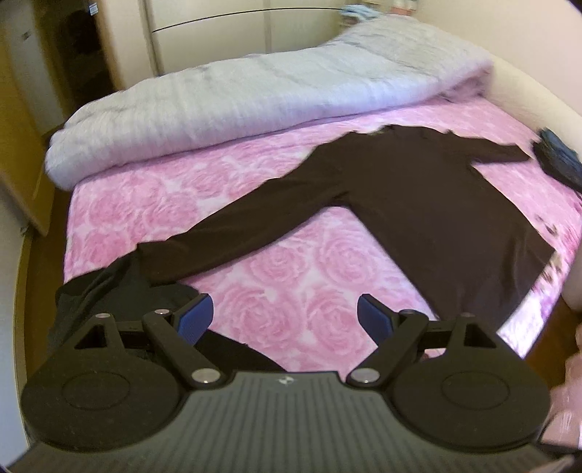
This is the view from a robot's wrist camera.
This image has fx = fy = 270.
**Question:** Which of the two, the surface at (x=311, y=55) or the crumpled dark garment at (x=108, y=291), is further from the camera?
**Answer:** the surface at (x=311, y=55)

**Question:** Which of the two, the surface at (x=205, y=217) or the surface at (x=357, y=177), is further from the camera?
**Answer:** the surface at (x=357, y=177)

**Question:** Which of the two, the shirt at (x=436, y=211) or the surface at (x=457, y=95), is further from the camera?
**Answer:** the surface at (x=457, y=95)

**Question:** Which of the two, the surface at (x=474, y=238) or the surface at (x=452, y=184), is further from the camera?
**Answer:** the surface at (x=452, y=184)

